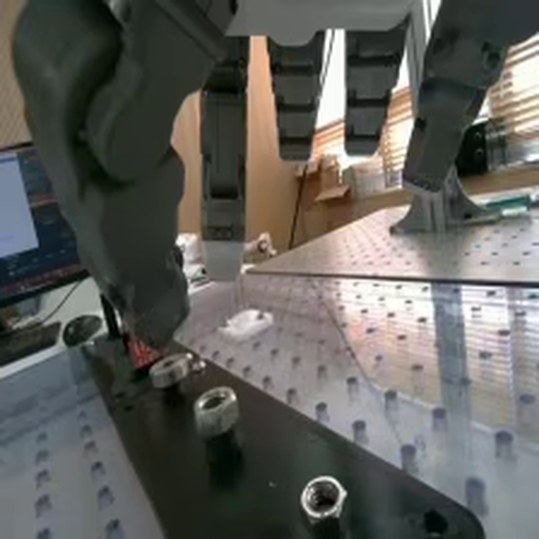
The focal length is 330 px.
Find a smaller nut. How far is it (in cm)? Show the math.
Position in the image: (217, 410)
Edges: (196, 413), (237, 413)
Size in pixels = 237 - 196 = 41 px
Real size ≈ 1.8 cm
Distance from the camera = focal length · real size / size in pixels = 330 · 1.8 / 41 = 14.5 cm
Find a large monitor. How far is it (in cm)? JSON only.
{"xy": [37, 249], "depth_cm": 90.1}
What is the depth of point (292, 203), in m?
3.431
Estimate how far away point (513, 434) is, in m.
0.123
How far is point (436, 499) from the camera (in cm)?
10.1
